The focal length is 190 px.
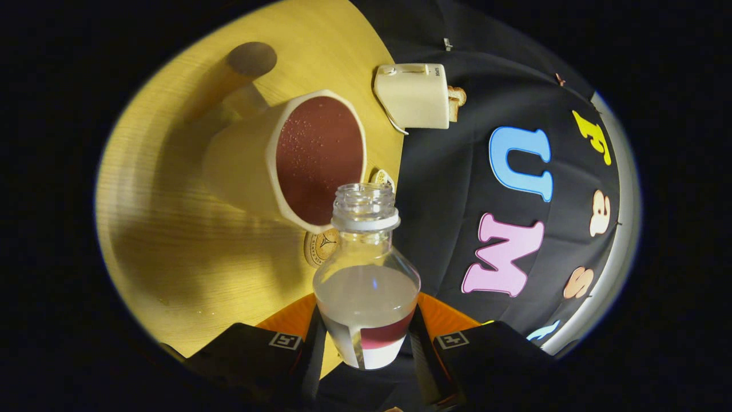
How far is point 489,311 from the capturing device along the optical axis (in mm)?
577

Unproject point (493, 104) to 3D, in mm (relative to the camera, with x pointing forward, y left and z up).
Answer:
(523, -516, 525)

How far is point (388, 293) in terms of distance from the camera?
0.081 m

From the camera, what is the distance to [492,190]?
0.571 m

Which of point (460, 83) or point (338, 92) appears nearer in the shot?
point (338, 92)

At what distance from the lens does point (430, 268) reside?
2.170ft

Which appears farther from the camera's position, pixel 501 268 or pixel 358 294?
pixel 501 268

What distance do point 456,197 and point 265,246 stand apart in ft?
2.045

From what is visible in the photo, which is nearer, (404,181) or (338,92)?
(338,92)

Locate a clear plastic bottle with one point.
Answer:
(366, 274)

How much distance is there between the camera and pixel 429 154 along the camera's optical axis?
25.26 inches

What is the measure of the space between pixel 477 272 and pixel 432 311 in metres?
0.652

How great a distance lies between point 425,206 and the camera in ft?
2.162

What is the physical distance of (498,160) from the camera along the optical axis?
0.552 meters

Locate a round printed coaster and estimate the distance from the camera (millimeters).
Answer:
[321,246], 239 millimeters

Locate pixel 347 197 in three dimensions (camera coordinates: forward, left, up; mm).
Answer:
(81, 10, 8)

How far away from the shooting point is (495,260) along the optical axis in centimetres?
57.5

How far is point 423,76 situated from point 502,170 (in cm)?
49.2

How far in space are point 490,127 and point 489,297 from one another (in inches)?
30.72

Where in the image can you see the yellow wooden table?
[171, 240]

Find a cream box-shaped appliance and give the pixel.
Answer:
[413,96]
